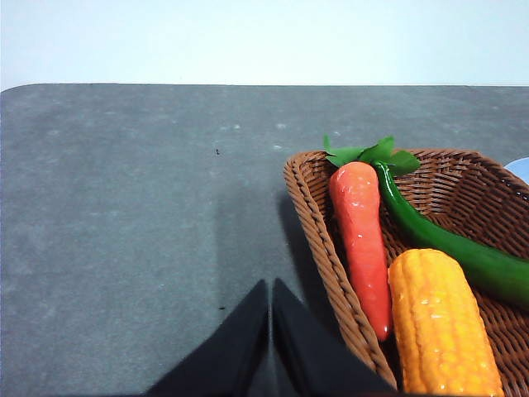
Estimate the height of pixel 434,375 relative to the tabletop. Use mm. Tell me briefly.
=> Its height is 55 mm.
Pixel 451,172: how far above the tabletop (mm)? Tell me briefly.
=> Its height is 49 mm.
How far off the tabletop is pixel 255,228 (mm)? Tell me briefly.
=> It's 0 mm up.
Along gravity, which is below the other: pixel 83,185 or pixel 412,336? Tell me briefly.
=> Pixel 83,185 is lower.
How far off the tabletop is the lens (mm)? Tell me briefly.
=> It's 215 mm up.
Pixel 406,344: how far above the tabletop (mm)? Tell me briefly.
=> Its height is 46 mm.
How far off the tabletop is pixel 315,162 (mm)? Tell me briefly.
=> Its height is 61 mm.
